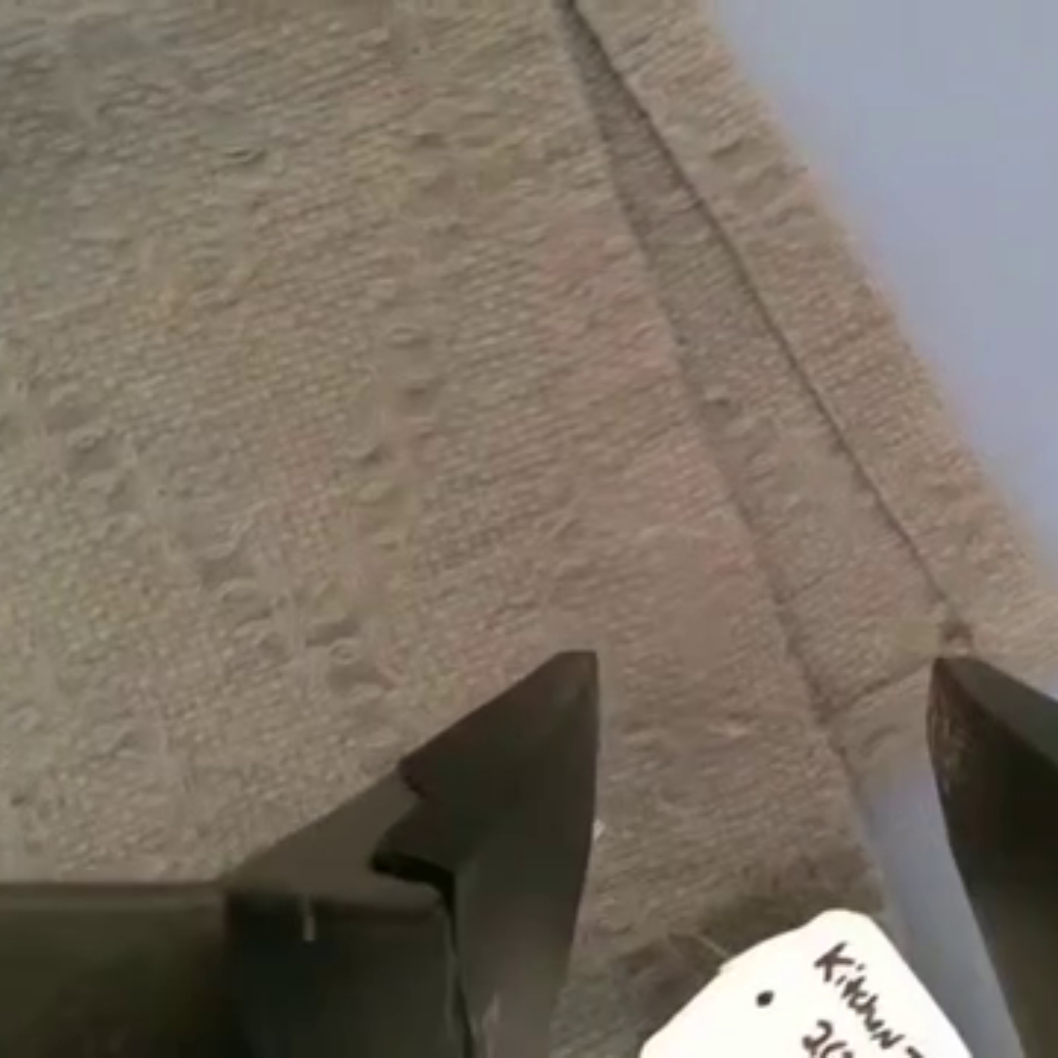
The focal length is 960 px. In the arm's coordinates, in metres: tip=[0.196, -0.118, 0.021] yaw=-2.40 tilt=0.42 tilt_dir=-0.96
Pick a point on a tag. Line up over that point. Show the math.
Tag: at (800, 1003)
Spot straight below the gripper: (745, 683)
Error right in the image ≈ 0.005 m
Error up in the image ≈ -0.037 m
Image right, in the arm's axes = (cos(yaw), sin(yaw)) = (cos(-2.40), sin(-2.40)) = (-0.737, -0.675)
Image up, in the arm's axes = (-sin(yaw), cos(yaw)) = (0.675, -0.737)
Move = error right · image right + error up · image up = 0.005 · (-0.737, -0.675) + (-0.037) · (0.675, -0.737) = (-0.029, 0.024) m
New position = tip + move = (0.196, -0.118) + (-0.029, 0.024) = (0.167, -0.094) m
Distance to move = √((-0.029)² + 0.024²) = 0.038 m
Lined up already (within 0.02 m)? 0.038 ≥ 0.02, so no
